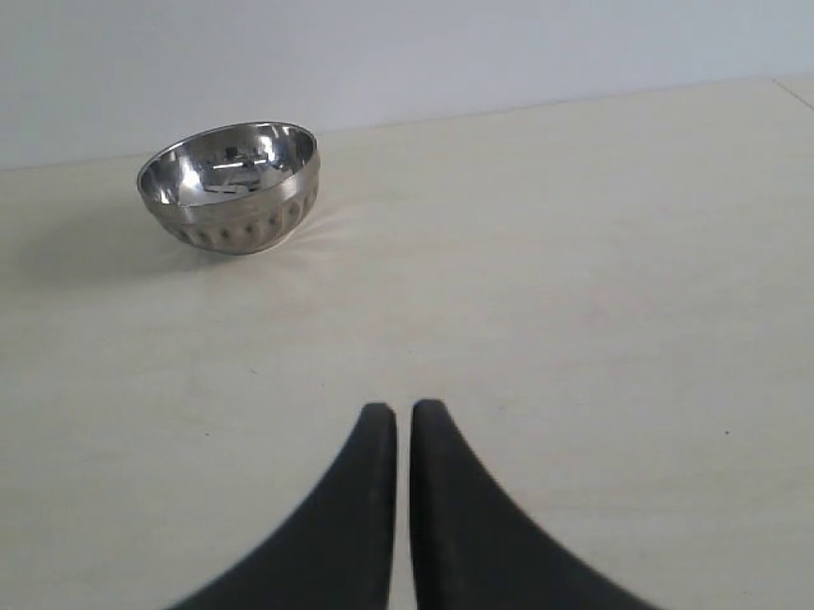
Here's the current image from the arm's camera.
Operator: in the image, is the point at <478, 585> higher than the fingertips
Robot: no
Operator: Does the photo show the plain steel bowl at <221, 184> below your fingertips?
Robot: no
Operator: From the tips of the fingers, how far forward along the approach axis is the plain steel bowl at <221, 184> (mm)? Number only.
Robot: 403
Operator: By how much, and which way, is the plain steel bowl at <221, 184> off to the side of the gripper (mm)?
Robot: left: 143
